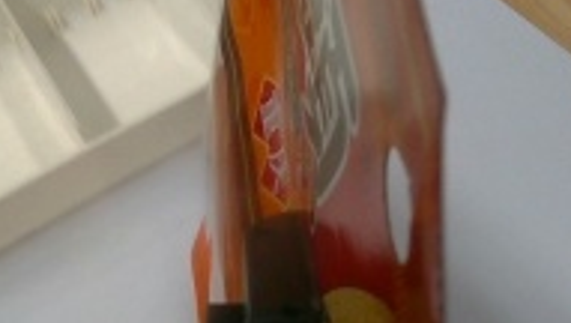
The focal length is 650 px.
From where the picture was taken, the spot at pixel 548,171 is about 35.5 centimetres away.
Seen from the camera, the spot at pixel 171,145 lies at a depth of 34.8 centimetres.
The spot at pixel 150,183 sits 34.9 centimetres from the camera.
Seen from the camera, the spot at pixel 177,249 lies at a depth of 32.8 centimetres.
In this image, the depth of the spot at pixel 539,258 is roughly 32.7 centimetres.
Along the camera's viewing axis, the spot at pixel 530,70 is 39.3 centimetres out.
